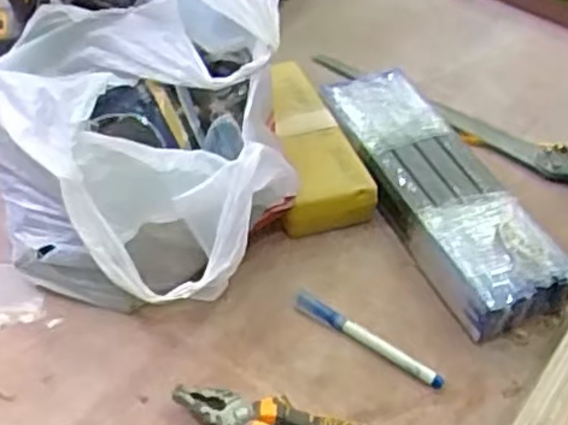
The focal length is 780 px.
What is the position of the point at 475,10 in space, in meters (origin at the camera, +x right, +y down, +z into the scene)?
(0.273, -0.288, 1.114)

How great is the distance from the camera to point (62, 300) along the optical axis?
2.191 feet

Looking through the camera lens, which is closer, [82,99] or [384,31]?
[82,99]

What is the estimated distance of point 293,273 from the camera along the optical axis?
0.721 metres

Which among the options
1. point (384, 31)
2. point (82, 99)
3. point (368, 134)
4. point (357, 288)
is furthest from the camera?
point (384, 31)

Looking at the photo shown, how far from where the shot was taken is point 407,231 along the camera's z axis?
72.1 cm

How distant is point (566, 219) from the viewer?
2.630 ft

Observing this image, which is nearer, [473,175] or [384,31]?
[473,175]

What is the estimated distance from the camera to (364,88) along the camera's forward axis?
835 millimetres

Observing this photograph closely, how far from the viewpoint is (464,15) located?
110.8 cm

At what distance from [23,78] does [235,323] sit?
271 mm

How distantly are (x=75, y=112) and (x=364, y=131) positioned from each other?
1.007ft

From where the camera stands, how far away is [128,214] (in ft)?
2.078

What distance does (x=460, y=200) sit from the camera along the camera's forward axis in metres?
0.728

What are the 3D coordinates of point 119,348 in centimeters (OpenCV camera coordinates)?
(-13.3, 11.1, 63.5)

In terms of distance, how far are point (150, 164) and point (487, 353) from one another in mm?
326

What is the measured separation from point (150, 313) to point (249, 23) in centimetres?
26.3

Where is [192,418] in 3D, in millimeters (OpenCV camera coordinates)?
(-69, 156, 590)

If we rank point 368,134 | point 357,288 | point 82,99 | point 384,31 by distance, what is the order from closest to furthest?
point 82,99, point 357,288, point 368,134, point 384,31

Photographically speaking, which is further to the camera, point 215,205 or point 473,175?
point 473,175

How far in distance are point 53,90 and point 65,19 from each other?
0.162 metres

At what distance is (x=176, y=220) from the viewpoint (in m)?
0.637

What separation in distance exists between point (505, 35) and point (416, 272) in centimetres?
49.0
